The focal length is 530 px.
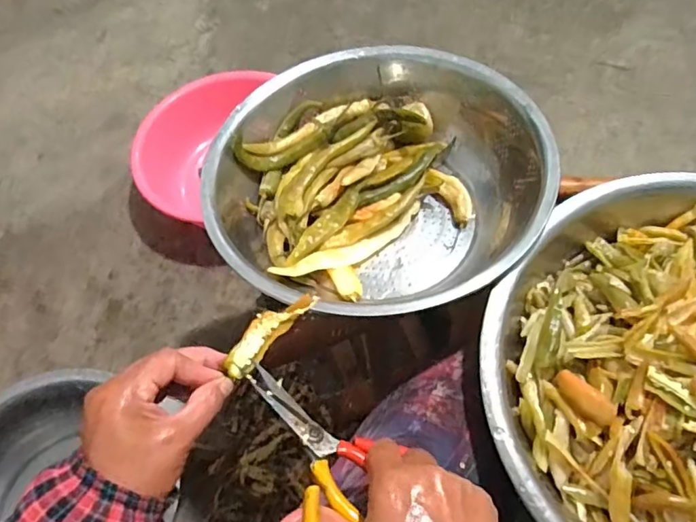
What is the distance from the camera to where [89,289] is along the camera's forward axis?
1.019 metres

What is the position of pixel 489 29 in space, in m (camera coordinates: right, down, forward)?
(0.360, -0.591, 1.363)

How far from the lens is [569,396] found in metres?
0.422

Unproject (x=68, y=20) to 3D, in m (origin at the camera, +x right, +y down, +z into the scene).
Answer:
(-0.784, -0.675, 1.499)

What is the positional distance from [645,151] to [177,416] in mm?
1119

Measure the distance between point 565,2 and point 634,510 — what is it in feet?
4.593

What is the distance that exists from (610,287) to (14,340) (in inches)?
38.65

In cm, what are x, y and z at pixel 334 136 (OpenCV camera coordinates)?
(-1.6, -15.1, 64.4)

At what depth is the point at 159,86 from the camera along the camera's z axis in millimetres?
1322

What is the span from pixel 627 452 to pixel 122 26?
60.61 inches

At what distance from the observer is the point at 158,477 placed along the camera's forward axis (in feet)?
1.073

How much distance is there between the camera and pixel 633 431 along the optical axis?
0.394 meters

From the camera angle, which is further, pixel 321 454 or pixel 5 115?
pixel 5 115

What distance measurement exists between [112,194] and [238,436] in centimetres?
61.0

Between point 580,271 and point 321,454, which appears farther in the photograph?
point 580,271

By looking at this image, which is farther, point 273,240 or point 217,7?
point 217,7

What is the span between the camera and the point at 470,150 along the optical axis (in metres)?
0.622

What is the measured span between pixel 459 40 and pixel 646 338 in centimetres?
111.2

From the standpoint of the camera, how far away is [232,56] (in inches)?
54.01

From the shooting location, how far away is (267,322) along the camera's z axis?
430mm

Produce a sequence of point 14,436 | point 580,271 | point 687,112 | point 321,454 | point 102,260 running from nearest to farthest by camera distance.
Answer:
point 321,454 → point 580,271 → point 14,436 → point 102,260 → point 687,112

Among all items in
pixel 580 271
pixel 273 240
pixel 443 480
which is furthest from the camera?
pixel 273 240

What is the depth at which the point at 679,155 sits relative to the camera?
1.095 meters
